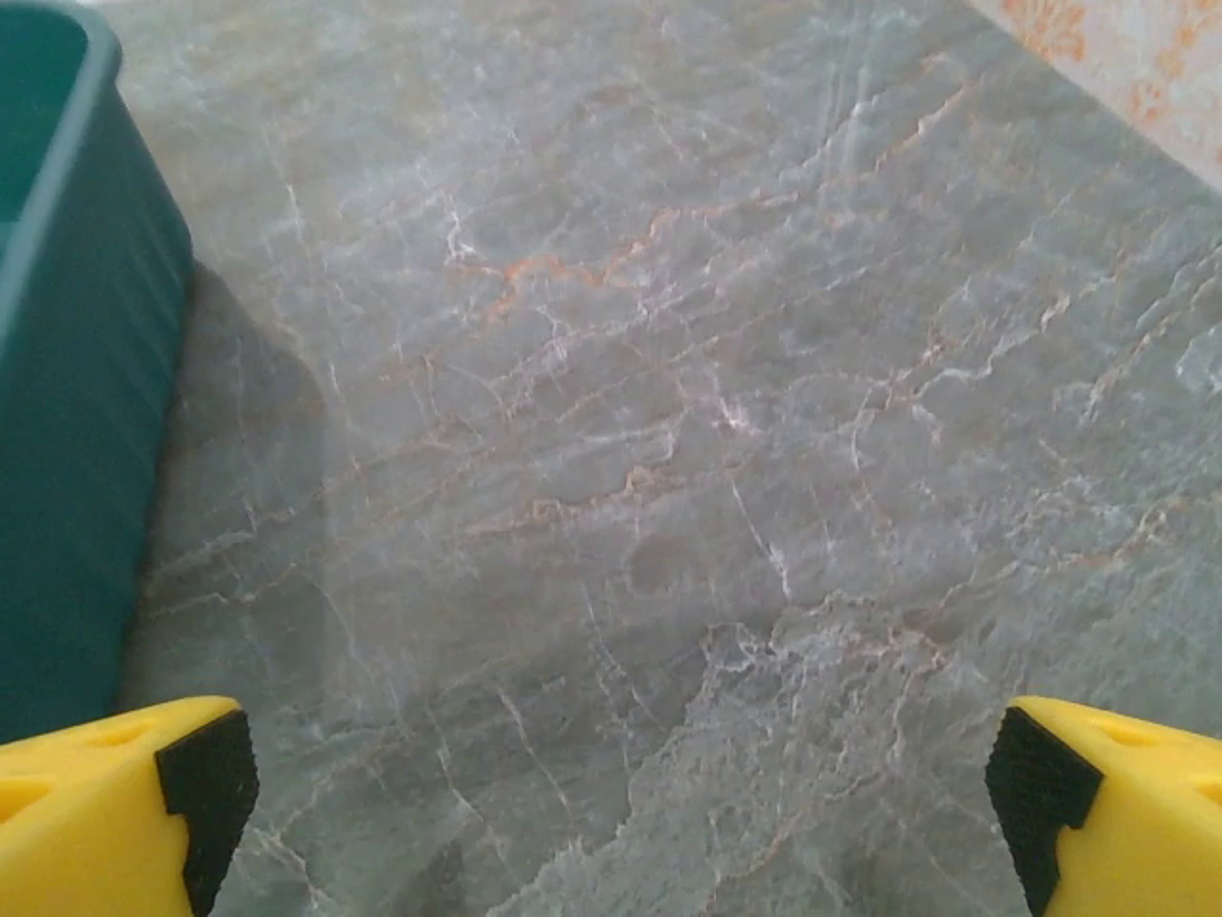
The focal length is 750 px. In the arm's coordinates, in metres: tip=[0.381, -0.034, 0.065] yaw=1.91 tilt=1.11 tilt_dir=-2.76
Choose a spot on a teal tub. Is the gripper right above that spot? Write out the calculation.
Teal tub: pixel (77, 383)
Going straight down, the gripper lands at: (646, 819)
Error right in the image ≈ -0.107 m
Error up in the image ≈ 0.070 m
Image right, in the arm's axes = (cos(yaw), sin(yaw)) = (cos(1.91), sin(1.91)) = (-0.333, 0.943)
Image up, in the arm's axes = (-sin(yaw), cos(yaw)) = (-0.943, -0.333)
Move = error right × image right + error up × image up = -0.107 × (-0.333, 0.943) + 0.070 × (-0.943, -0.333) = (-0.030, -0.124) m
New position = tip + move = (0.381, -0.034) + (-0.030, -0.124) = (0.351, -0.158) m
Distance to move = √((-0.030)² + (-0.124)²) = 0.128 m
Lined up (within 0.02 m)? 0.128 ≥ 0.02, so no
